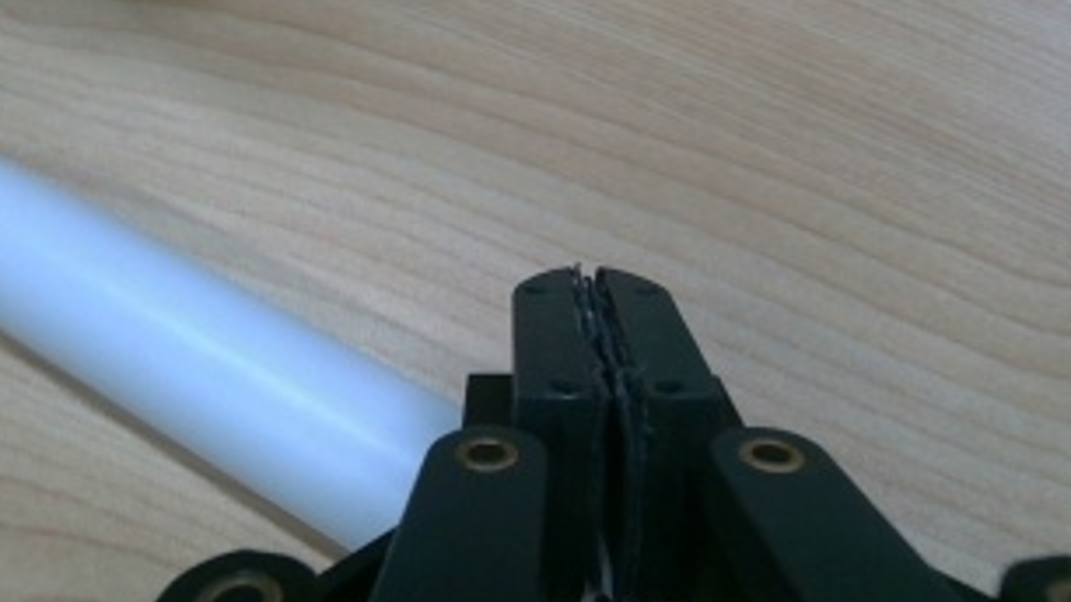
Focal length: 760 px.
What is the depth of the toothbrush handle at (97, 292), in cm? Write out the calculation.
True size: about 2.7 cm
Opposite edges: (57, 369), (132, 227)
Apparent size = sqrt((132 - 57)^2 + (369 - 227)^2) = 161 px
Depth = focal length * true size / apparent size = 760 * 2.7 / 161 = 12.7 cm
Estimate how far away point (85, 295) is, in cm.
12.2
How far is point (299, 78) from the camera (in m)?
0.158
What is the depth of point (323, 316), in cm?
13.5
